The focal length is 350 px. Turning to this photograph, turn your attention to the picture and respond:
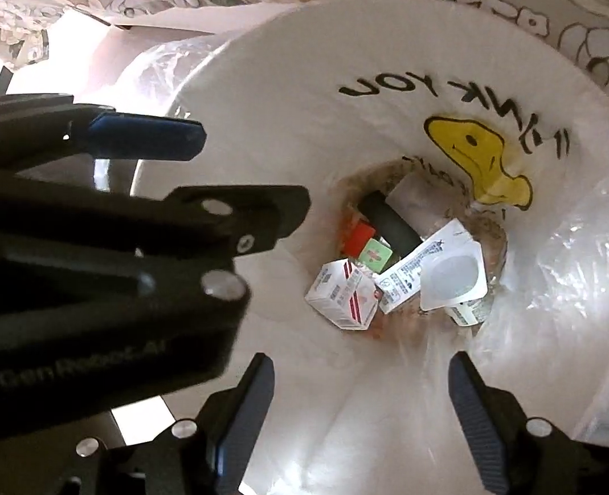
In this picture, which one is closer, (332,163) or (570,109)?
(570,109)

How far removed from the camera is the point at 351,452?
0.608ft

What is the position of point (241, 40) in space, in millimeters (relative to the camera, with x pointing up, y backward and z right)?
(108, -158, -37)

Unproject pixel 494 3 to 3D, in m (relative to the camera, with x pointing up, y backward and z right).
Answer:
(0.101, -0.099, 0.070)

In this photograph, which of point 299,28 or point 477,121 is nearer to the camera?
point 299,28

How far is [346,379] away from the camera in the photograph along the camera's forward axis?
0.926 feet

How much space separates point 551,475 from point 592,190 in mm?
100

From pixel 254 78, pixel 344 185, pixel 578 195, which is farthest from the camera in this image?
pixel 344 185

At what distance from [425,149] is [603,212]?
212mm

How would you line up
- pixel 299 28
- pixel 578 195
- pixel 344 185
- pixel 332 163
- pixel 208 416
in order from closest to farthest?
pixel 208 416 → pixel 578 195 → pixel 299 28 → pixel 332 163 → pixel 344 185

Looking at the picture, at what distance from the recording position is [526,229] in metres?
0.187

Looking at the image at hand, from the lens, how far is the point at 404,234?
1.173 feet

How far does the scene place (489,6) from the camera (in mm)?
103

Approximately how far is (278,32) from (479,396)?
0.181 meters

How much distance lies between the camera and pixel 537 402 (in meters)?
0.114

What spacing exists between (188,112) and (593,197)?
0.202 meters

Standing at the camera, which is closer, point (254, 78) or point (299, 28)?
point (299, 28)

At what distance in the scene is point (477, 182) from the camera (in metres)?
0.254

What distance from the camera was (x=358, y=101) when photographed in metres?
0.228

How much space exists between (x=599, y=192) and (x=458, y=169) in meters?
0.193

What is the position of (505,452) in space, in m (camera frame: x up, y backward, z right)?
(-0.046, -0.059, 0.044)

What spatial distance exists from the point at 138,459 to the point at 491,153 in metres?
0.243

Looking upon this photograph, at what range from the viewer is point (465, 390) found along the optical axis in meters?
0.091
